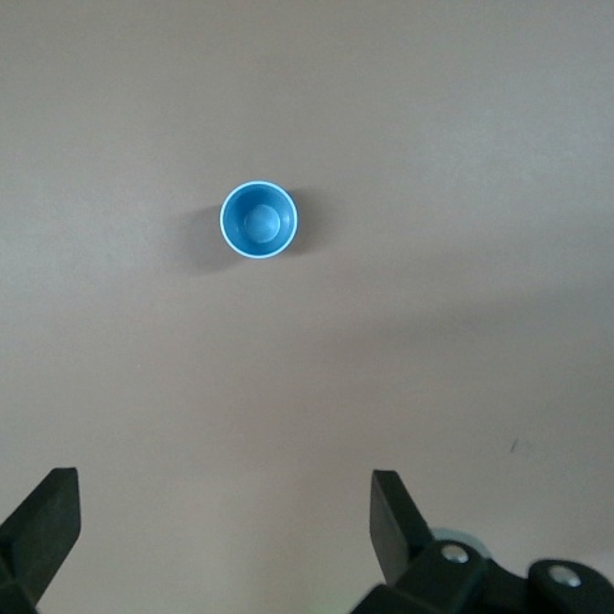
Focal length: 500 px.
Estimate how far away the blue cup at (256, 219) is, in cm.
56.5
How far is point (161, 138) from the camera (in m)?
0.60
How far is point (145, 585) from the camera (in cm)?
67.4
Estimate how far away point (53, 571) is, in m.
0.13
